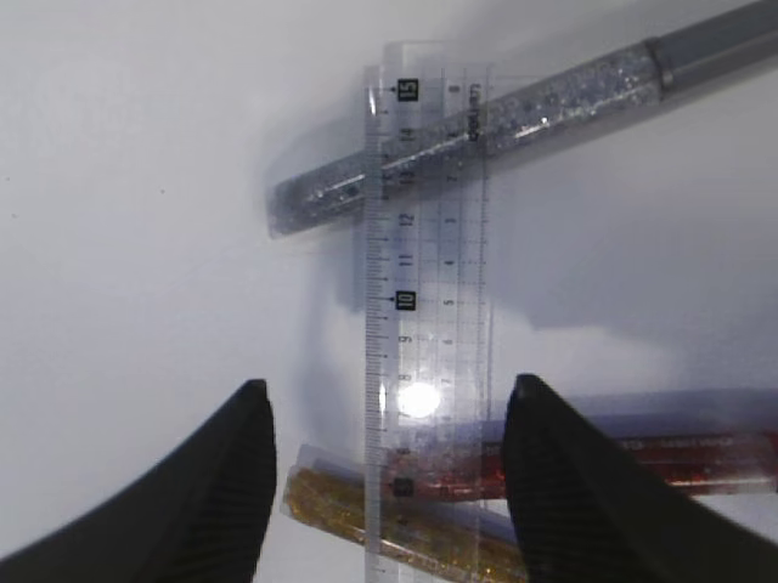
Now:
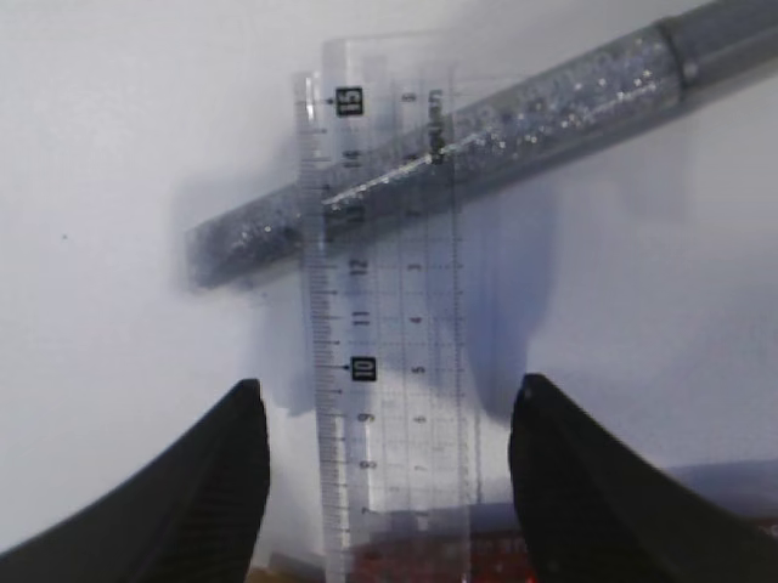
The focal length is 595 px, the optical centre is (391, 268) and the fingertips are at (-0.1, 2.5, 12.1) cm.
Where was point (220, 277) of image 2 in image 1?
[295, 226]
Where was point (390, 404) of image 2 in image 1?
[424, 329]
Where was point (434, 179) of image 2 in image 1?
[470, 152]
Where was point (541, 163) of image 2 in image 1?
[553, 143]
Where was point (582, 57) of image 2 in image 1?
[589, 64]
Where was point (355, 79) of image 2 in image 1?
[411, 74]
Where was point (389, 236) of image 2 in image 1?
[432, 195]
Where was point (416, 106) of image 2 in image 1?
[459, 95]
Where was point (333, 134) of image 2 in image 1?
[393, 114]
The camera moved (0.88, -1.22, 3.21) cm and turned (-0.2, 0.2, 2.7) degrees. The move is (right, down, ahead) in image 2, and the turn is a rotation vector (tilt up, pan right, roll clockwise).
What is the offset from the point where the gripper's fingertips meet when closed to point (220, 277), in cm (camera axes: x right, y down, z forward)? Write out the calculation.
Match in image 1: (295, 226)
Lens distortion: small
Without the rotation = (295, 226) rotated by (0.2, -0.2, -2.7) degrees = (291, 229)
Disparity in x = 291 − 220 = 71 px
Pixels from centre = 291 − 391 = -100 px
Depth = (focal length × move right − pixels from centre × move ahead) / disparity = (595 × 0.88 − (-100) × 3.21) / 71 = (523.6 − (-321)) / 71 = 844.6 / 71 = 11.9 cm
Right of the camera = (x − centre x) × depth / focal length = (220 − 391) × 11.9 / 595 = -3.4 cm
Down from the camera = (y − centre y) × depth / focal length = (277 − 268) × 11.9 / 595 = 0.2 cm
Offset = (right, down, depth) − fingertips = (-3.4, 0.2, 11.9) − (-0.1, 2.5, 12.1) = (-3.3, -2.3, -0.2) cm
Would closing now pinch that exact spot? no
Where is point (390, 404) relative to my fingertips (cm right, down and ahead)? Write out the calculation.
Match in image 1: (424, 329)
Lens distortion: small
Without the rotation = (424, 329) rotated by (0.2, -0.2, -2.7) degrees = (425, 325)
Disparity in y = 325 − 404 = -79 px
Pixels from centre = 325 − 268 = 57 px
Depth = (focal length × move down − pixels from centre × move ahead) / disparity = (595 × (-1.22) − 57 × 3.21) / (-79) = (-725.9 − 182.97) / (-79) = -908.87 / (-79) = 11.5 cm
Right of the camera = (x − centre x) × depth / focal length = (390 − 391) × 11.5 / 595 = 0.0 cm
Down from the camera = (y − centre y) × depth / focal length = (404 − 268) × 11.5 / 595 = 2.6 cm
Offset = (right, down, depth) − fingertips = (0.0, 2.6, 11.5) − (-0.1, 2.5, 12.1) = (0.1, 0.1, -0.6) cm
Would closing now pinch that exact spot? yes
